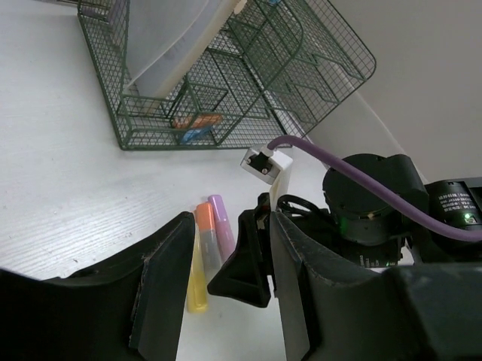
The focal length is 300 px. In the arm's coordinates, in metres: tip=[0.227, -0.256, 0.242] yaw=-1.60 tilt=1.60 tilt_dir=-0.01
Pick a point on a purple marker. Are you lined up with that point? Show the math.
Purple marker: pixel (224, 236)
Going straight down, the gripper lands at: (115, 327)
Offset right in the image ≈ 0.113 m
Offset up in the image ≈ 0.134 m
Image right, in the arm's axes = (cos(yaw), sin(yaw)) = (cos(-1.60), sin(-1.60)) = (-0.029, -1.000)
Image up, in the arm's axes = (-sin(yaw), cos(yaw)) = (1.000, -0.029)
Move = offset right * image right + offset up * image up = 0.113 * (-0.029, -1.000) + 0.134 * (1.000, -0.029) = (0.131, -0.117) m
Goal = tip + move = (0.227, -0.256) + (0.131, -0.117) = (0.358, -0.373) m
Distance to move = sqrt(0.131^2 + (-0.117)^2) = 0.176 m
Lined up (within 0.02 m)? 0.176 >= 0.02, so no
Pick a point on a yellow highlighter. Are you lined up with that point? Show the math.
Yellow highlighter: pixel (196, 286)
Going straight down, the gripper lands at: (115, 327)
Offset right in the image ≈ 0.080 m
Offset up in the image ≈ 0.056 m
Image right, in the arm's axes = (cos(yaw), sin(yaw)) = (cos(-1.60), sin(-1.60)) = (-0.029, -1.000)
Image up, in the arm's axes = (-sin(yaw), cos(yaw)) = (1.000, -0.029)
Move = offset right * image right + offset up * image up = 0.080 * (-0.029, -1.000) + 0.056 * (1.000, -0.029) = (0.054, -0.082) m
Goal = tip + move = (0.227, -0.256) + (0.054, -0.082) = (0.281, -0.338) m
Distance to move = sqrt(0.054^2 + (-0.082)^2) = 0.098 m
Lined up (within 0.02 m)? 0.098 >= 0.02, so no
